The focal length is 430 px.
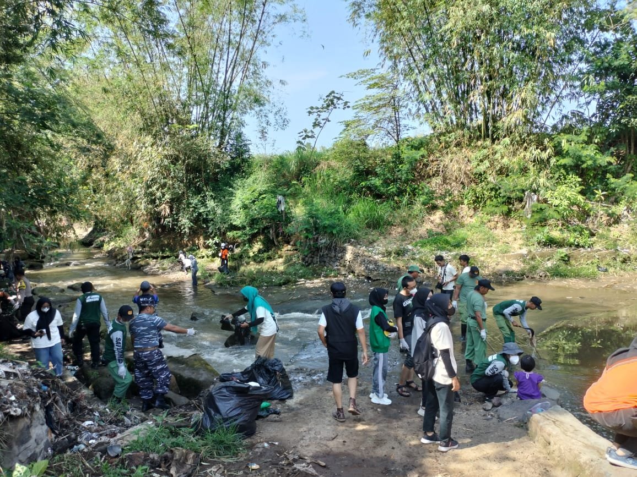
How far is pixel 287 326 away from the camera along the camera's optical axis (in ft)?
33.0

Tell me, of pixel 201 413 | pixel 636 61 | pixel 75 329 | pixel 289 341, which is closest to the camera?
pixel 201 413

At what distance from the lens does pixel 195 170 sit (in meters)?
19.0

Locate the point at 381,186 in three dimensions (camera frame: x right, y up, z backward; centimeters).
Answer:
(265, 219, -1823)

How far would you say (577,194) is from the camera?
570 inches

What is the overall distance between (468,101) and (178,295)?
42.0 feet

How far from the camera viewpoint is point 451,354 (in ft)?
13.7

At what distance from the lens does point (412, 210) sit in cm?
1717

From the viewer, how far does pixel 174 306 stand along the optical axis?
12.8 meters

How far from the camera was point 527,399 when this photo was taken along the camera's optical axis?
5.14m

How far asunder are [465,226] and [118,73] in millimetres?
15349

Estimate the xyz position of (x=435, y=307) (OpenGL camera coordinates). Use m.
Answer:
(1.16, -0.69, -4.29)

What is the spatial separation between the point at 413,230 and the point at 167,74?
39.2 feet

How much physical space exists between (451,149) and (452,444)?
1493cm

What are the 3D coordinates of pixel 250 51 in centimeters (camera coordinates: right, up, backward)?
(-294, 812, -1873)

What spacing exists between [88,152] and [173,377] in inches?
425

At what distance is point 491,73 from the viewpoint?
15.8 m

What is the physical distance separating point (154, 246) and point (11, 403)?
17.3m

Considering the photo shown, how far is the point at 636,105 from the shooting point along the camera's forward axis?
47.0ft

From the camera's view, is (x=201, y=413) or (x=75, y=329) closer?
(x=201, y=413)

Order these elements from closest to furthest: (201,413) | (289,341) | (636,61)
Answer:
(201,413)
(289,341)
(636,61)

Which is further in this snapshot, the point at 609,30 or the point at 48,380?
the point at 609,30
